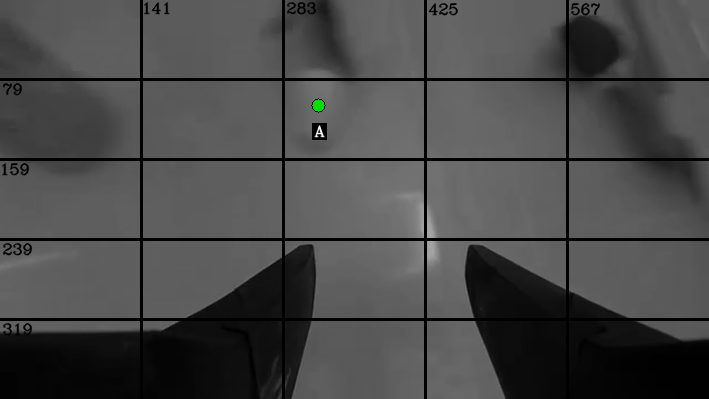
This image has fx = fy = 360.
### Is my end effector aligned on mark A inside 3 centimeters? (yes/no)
no

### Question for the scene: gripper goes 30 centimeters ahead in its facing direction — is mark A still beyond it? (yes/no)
no

